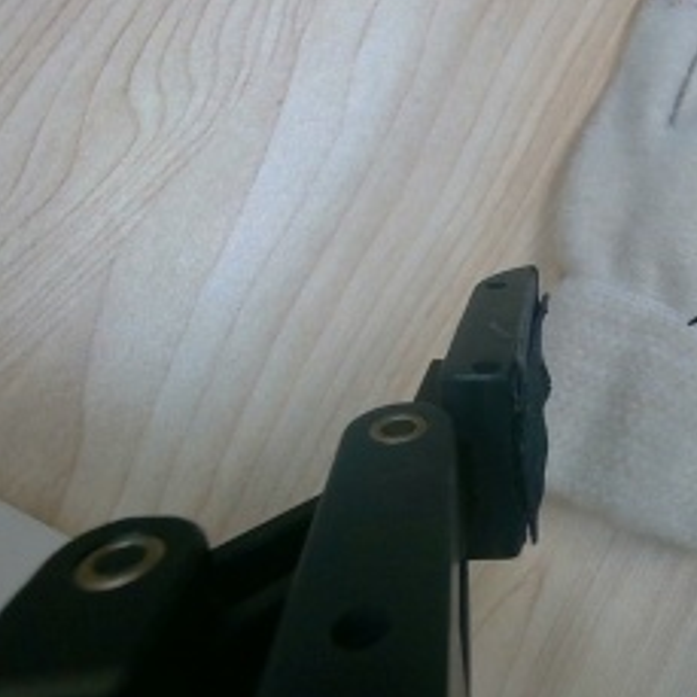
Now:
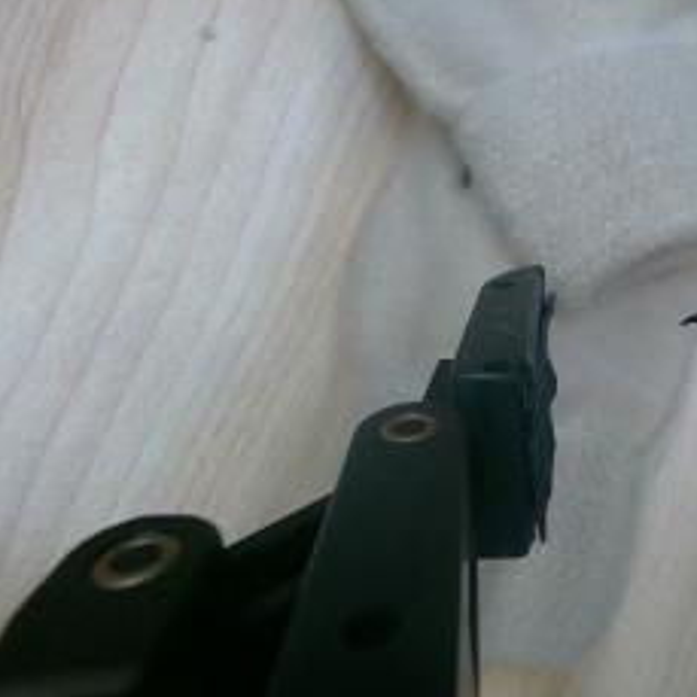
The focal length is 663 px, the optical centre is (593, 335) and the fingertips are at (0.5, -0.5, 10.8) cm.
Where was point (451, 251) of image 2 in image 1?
[660, 177]
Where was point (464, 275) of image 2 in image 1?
[672, 199]
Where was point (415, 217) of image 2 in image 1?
[622, 149]
